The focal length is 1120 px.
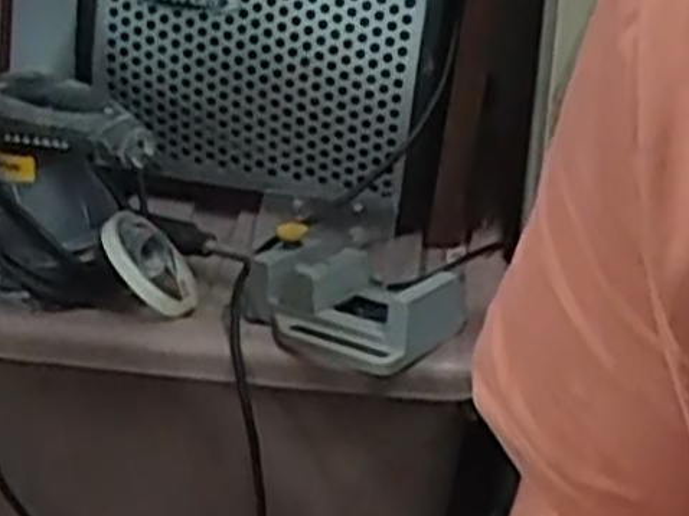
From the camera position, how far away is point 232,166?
93.7cm

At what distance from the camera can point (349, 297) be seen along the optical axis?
2.627 ft

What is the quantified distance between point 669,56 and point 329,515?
64.3 cm

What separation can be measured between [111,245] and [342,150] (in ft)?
0.72

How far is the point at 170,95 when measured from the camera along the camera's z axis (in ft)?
2.99

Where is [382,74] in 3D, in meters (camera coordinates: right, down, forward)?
(0.030, -0.142, 0.866)

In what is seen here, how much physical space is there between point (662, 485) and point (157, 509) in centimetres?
57.4

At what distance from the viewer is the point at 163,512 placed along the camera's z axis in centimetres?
87.4

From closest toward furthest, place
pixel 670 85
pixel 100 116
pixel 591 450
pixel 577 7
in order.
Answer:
pixel 670 85 → pixel 591 450 → pixel 577 7 → pixel 100 116

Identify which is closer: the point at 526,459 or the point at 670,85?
the point at 670,85

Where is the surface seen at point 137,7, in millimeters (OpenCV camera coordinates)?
(-163, -197, 872)

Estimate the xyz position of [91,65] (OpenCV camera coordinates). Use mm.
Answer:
(-193, -147, 845)

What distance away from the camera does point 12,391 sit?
0.81 m

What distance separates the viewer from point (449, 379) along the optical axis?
77.1 cm

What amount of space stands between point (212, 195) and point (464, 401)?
0.29 meters

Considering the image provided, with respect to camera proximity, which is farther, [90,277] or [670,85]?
[90,277]

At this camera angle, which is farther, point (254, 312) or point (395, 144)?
point (395, 144)

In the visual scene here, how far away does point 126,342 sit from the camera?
2.571ft

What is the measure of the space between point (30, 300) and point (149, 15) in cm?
24.9

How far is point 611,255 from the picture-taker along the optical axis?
1.074ft

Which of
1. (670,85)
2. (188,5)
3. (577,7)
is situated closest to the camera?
(670,85)

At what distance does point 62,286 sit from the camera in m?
0.80

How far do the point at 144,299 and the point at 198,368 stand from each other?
63 mm
